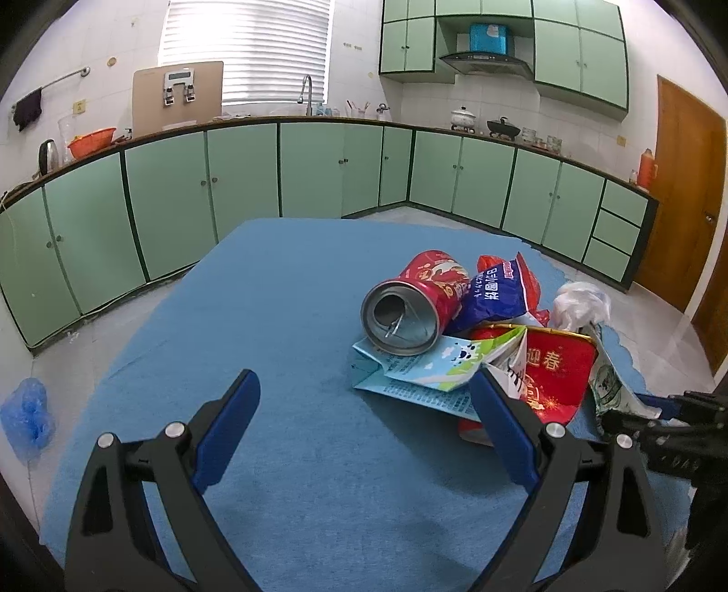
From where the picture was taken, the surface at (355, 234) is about 0.453 m away.
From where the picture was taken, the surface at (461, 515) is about 0.120 m away.
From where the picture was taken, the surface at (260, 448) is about 0.153 m away.
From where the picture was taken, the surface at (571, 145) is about 1.691 m away.
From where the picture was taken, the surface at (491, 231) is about 2.113 m away.
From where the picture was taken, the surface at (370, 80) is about 2.155 m away.
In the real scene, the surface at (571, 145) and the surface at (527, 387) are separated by 2.694 m, point to point.
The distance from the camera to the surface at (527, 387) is 0.143 m.
